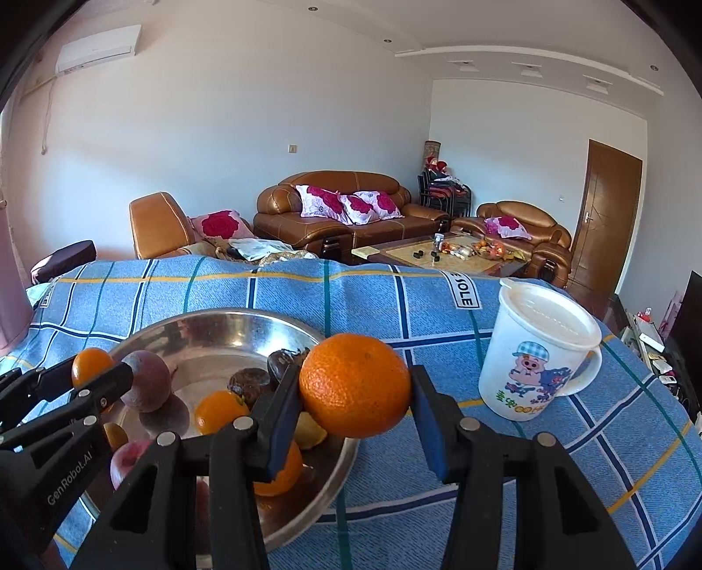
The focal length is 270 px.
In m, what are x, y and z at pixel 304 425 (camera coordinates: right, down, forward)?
(-0.032, 0.081, 0.162)

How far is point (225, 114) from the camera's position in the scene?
5.918 ft

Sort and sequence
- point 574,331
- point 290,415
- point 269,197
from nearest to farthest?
point 290,415 < point 574,331 < point 269,197

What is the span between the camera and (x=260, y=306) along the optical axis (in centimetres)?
25.9

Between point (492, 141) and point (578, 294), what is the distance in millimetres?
2554

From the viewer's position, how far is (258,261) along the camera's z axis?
4.022ft

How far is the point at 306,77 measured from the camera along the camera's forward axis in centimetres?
211.5

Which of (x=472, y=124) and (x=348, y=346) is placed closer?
(x=348, y=346)

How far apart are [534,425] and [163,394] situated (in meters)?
0.31

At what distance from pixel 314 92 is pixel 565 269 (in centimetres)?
332.4

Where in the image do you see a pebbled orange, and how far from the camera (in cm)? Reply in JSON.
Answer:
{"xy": [356, 386], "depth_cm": 9.6}

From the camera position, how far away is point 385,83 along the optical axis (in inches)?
109.66

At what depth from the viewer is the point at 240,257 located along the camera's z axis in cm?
125.6

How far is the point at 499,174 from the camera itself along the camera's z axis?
3.22 meters

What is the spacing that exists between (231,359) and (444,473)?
0.22 meters

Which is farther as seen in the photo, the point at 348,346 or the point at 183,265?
the point at 183,265

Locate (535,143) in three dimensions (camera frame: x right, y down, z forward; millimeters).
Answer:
(2566, -2238, 2661)

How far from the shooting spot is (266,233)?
7.285 feet
